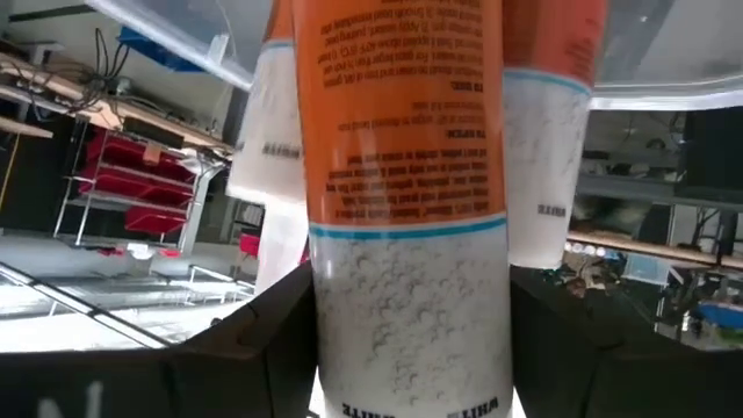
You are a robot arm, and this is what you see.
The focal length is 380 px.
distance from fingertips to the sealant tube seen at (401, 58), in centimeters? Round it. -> approx 6cm
